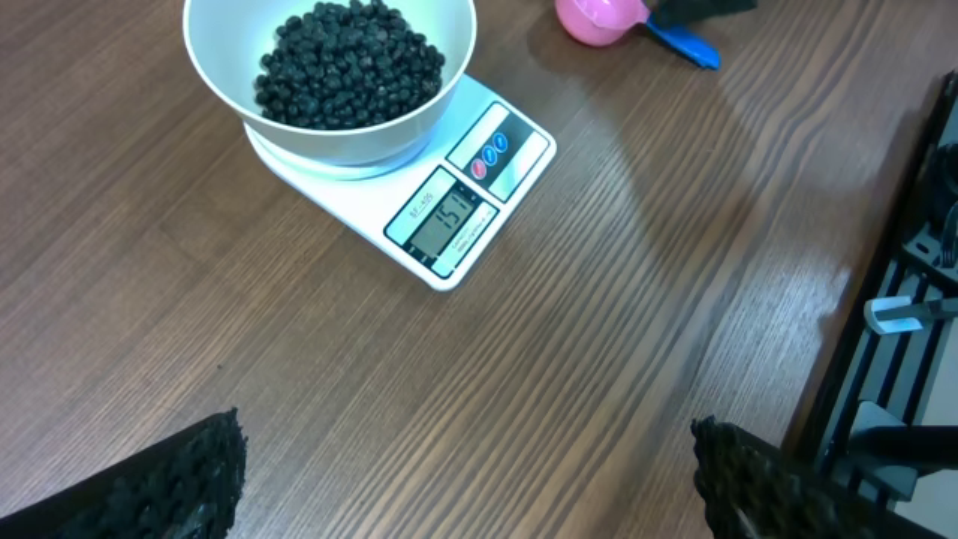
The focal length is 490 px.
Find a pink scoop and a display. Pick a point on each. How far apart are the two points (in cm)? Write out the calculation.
Pink scoop: pixel (603, 30), depth ~ 39.8 cm
Display: pixel (454, 210), depth ~ 34.3 cm
Gap across the image ~ 19.6 cm
Depth gap = 39.8 - 34.3 = 5.5 cm
Distance = sqrt(gap across the image**2 + depth gap**2) = sqrt(19.6**2 + 5.5**2) = 20.4 cm
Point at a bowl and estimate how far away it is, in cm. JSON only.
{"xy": [228, 27], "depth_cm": 30.2}
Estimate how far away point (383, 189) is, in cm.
33.6
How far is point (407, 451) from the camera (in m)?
0.31
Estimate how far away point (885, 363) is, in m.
0.35
